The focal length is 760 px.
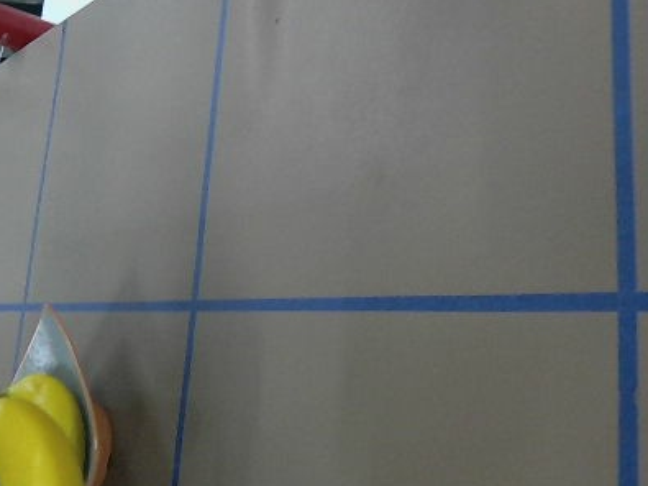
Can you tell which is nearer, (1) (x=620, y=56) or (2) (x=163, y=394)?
(1) (x=620, y=56)

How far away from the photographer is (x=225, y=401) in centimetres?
59.9

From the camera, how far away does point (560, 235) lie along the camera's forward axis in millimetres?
414

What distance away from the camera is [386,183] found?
0.513 m

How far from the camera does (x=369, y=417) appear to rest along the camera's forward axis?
1.612 ft

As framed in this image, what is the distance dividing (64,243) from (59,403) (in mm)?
296

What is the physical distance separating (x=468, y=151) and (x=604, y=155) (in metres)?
0.087

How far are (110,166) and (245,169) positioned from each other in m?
0.244

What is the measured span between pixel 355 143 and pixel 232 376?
20.8cm

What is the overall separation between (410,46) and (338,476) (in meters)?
0.291

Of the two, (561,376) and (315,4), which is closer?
(561,376)

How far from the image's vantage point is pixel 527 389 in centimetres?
41.5

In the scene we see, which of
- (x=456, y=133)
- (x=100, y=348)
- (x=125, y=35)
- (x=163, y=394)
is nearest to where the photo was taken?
(x=456, y=133)

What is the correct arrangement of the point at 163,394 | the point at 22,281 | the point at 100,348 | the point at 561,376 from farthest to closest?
the point at 22,281, the point at 100,348, the point at 163,394, the point at 561,376

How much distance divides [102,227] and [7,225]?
0.273 metres

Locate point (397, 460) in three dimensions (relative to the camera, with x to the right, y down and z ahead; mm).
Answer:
(44, 132, 470)

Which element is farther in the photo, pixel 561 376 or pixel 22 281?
pixel 22 281

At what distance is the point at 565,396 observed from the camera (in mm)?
399

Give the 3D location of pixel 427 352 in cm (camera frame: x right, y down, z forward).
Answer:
(6.2, 6.6, 46.6)

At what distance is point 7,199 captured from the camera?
3.334 feet

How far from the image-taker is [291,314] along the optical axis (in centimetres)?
56.2

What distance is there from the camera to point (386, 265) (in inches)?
19.73

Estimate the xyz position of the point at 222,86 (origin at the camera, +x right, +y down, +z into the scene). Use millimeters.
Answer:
(-92, -142, 678)
